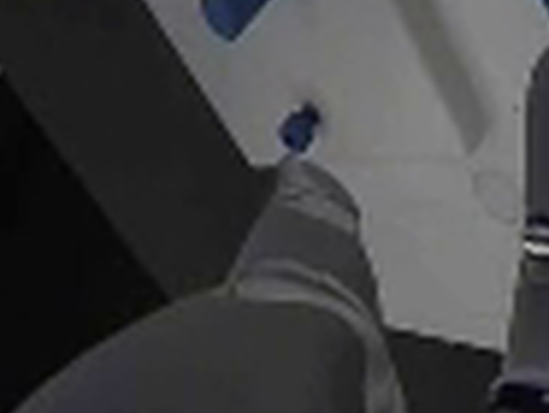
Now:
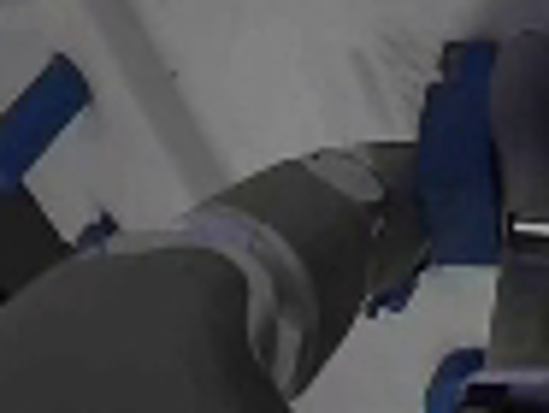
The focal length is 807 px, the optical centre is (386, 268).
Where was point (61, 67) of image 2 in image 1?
out of view
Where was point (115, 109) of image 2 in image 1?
out of view
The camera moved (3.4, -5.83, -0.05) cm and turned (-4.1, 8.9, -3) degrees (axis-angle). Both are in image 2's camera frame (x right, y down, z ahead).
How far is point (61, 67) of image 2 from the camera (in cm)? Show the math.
Same point in image 1: out of view, so can't triangulate
Depth by eye ≈ 22.8 cm
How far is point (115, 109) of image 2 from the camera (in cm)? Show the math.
Same point in image 1: out of view, so can't triangulate
Depth by eye ≈ 23.5 cm
